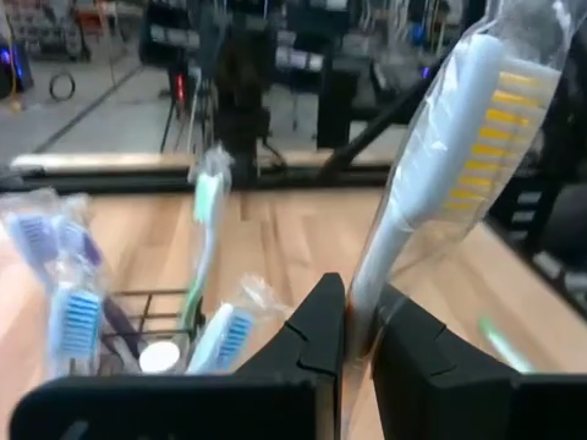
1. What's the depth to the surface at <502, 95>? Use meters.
Approximately 0.074 meters
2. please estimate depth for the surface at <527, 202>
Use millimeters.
Approximately 688 millimeters
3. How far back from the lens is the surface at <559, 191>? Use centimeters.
Approximately 67.7 centimeters
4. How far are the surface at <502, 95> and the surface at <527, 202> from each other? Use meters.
Approximately 0.724 meters
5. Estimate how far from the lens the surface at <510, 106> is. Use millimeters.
Approximately 75 millimeters
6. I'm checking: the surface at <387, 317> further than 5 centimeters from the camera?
Yes
